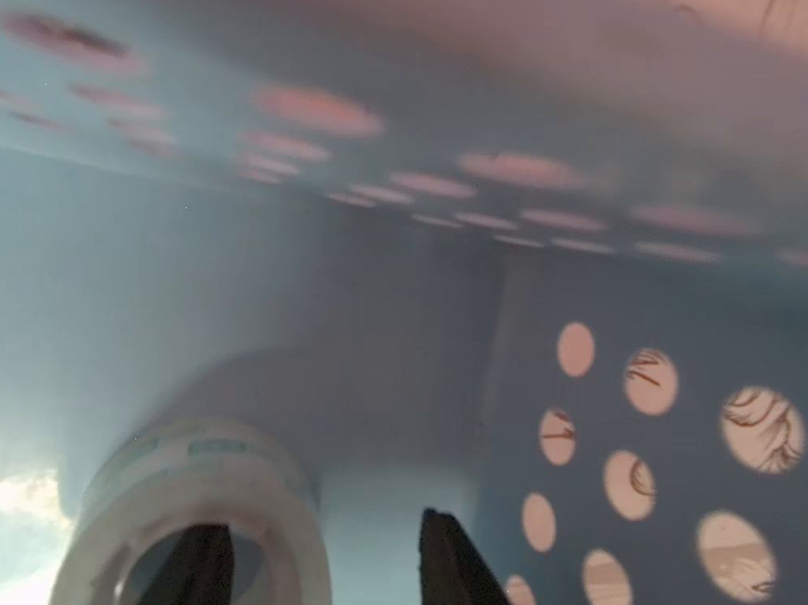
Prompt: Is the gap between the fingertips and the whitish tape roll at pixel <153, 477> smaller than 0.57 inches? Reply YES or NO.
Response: NO.

